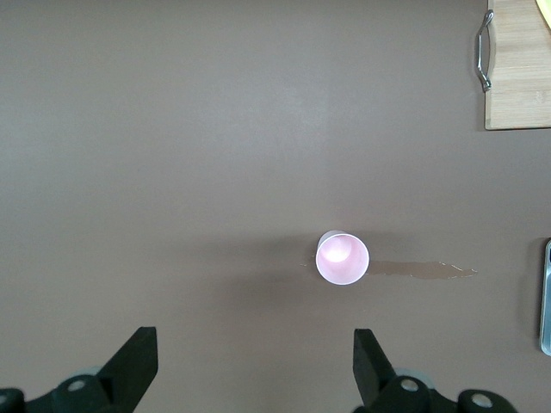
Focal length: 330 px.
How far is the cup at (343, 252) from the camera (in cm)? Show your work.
True size ≈ 8.4 cm
Endpoints: (332, 282), (350, 235)
Apparent size = √((350 - 332)² + (282 - 235)²) = 50 px
Depth = focal length · true size / apparent size = 330 · 8.4 / 50 = 55.4 cm
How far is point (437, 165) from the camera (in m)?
0.543
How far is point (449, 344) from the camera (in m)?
0.583
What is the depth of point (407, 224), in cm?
55.7
